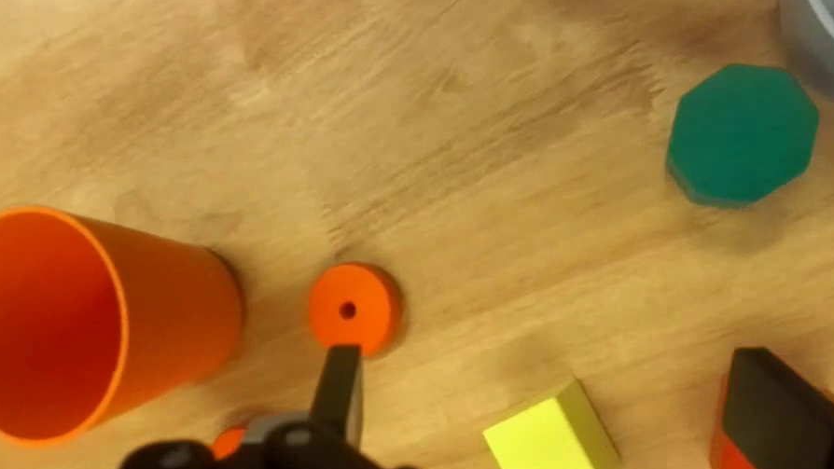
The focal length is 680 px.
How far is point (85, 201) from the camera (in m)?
0.313
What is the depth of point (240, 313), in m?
0.285
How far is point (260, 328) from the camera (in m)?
0.287
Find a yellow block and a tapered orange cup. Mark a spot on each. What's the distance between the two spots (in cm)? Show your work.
Yellow block: at (551, 448), depth ≈ 22.3 cm
Tapered orange cup: at (91, 310), depth ≈ 28.3 cm
Difference in the image plane ≈ 18.3 cm
Depth difference = 28.3 - 22.3 = 6.0 cm
Distance = √(difference in the image plane² + depth difference²) = √(18.3² + 6.0²) = 19.3 cm
